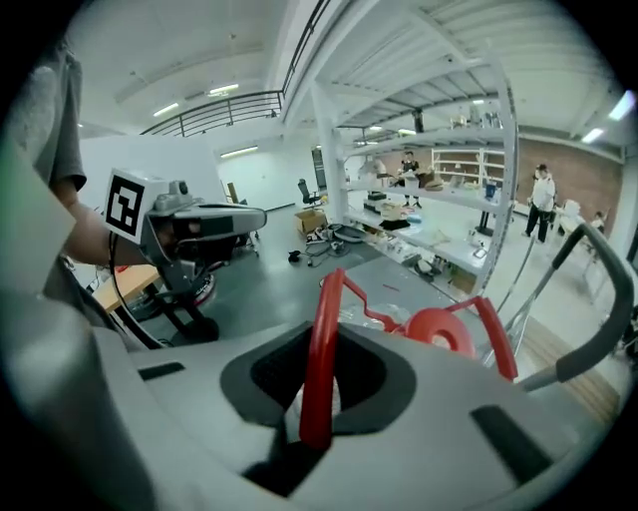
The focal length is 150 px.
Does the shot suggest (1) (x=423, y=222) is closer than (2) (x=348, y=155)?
Yes

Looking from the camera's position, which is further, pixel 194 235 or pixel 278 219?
pixel 278 219

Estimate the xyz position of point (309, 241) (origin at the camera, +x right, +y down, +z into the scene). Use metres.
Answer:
(-0.172, -0.147, 2.240)

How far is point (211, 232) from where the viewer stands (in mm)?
145

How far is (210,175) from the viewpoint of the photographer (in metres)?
2.259

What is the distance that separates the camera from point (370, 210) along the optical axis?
7.126ft

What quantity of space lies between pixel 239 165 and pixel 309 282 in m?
5.421

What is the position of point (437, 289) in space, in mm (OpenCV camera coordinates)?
(763, 257, 830)

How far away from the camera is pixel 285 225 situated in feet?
11.057

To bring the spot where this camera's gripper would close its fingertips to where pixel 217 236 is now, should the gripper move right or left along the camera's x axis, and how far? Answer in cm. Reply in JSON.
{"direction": "left", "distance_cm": 11.0}

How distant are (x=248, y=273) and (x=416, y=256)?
2.017 metres

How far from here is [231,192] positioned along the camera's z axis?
3.564 meters

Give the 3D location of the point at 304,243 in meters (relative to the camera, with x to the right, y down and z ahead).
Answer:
(-0.252, -0.120, 2.287)

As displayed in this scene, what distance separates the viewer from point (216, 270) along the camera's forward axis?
6.513 feet

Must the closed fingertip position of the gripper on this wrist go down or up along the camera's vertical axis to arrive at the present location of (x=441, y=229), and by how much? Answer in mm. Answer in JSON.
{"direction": "up", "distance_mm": 271}

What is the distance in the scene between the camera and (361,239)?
189.8cm

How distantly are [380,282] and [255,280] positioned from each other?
4.355 feet

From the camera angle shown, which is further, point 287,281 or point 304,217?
point 304,217

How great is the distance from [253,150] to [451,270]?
6.327 metres

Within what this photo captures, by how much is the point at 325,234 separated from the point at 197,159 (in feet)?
8.955

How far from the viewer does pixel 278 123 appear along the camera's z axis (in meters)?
3.580

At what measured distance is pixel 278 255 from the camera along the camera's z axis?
2060mm

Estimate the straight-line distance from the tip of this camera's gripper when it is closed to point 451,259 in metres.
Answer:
1.250

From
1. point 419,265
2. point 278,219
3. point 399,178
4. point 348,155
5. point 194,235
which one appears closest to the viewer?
point 194,235

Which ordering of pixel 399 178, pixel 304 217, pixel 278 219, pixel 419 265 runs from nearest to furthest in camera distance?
pixel 399 178
pixel 419 265
pixel 304 217
pixel 278 219

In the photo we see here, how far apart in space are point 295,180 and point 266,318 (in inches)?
220.45

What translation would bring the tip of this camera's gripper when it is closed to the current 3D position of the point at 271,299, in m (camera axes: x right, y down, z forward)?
(-0.452, 0.404, 1.219)
